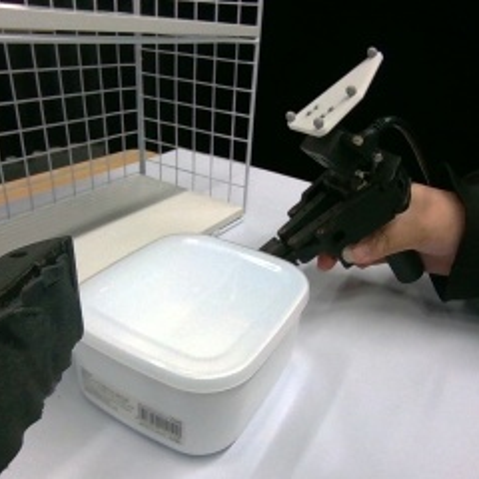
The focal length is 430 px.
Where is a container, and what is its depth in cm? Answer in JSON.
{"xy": [194, 304], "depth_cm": 24.0}
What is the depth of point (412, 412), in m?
0.266
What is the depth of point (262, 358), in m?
0.216
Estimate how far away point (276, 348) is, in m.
0.237
